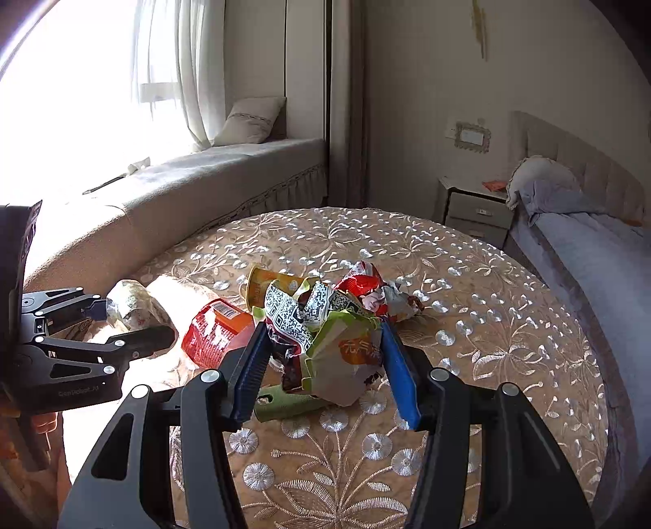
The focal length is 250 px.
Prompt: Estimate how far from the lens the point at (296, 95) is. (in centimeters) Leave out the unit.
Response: 119.1

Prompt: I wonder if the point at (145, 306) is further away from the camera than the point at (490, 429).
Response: yes

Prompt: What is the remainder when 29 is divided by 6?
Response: It is 5.

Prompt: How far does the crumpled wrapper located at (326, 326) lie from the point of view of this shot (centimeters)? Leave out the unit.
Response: 9.9

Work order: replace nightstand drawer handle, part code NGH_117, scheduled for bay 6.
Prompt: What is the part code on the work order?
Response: NGH_117

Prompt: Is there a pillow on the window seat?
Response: Yes, there is.

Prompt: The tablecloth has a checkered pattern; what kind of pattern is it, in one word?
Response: Floral

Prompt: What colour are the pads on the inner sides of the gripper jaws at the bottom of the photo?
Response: Blue

